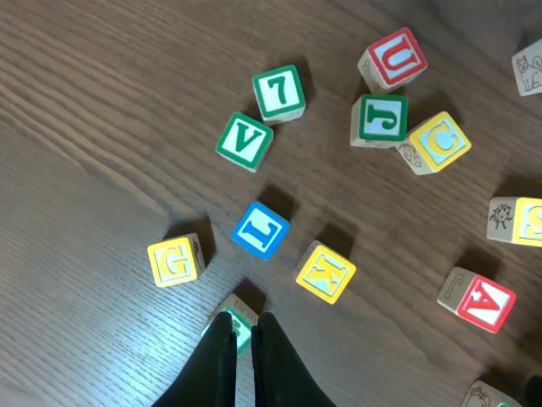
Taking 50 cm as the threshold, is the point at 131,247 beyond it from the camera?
No
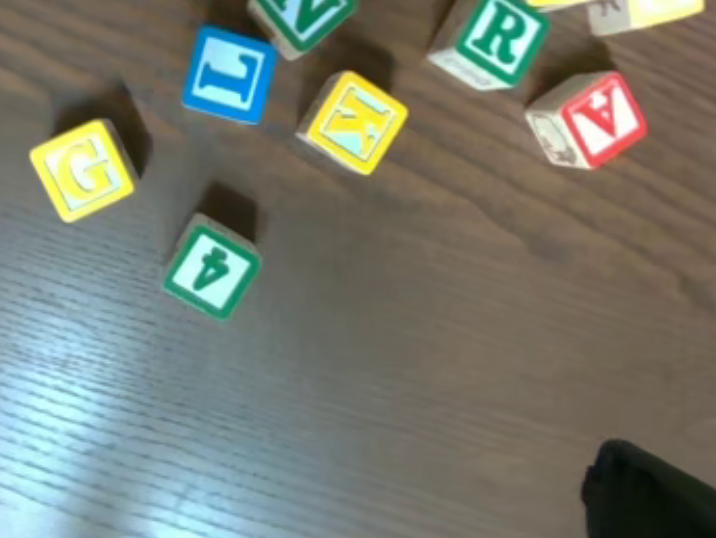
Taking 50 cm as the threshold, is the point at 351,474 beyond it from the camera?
No
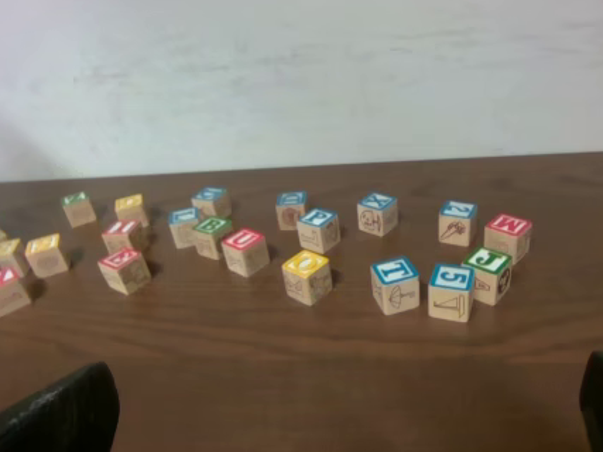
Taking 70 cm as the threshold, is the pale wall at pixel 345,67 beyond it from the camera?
No
